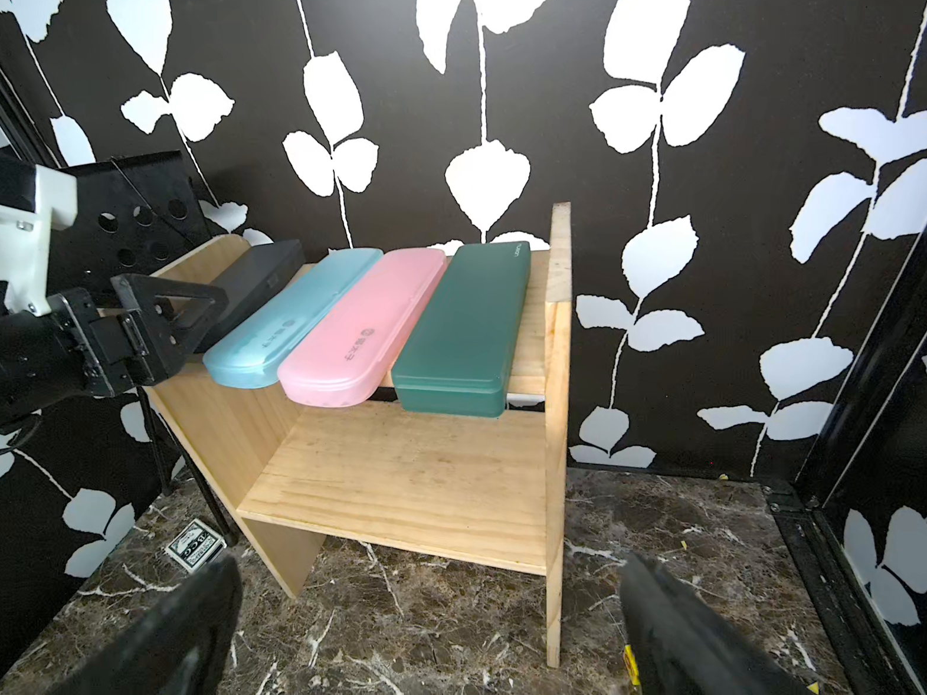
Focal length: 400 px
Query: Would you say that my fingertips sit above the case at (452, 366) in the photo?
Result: No
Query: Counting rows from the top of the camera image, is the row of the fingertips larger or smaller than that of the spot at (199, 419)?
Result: Larger
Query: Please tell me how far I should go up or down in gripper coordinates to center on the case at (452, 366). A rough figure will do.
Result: 3 cm down
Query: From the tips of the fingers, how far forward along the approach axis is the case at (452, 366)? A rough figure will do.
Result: 15 cm
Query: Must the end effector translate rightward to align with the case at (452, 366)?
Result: Yes
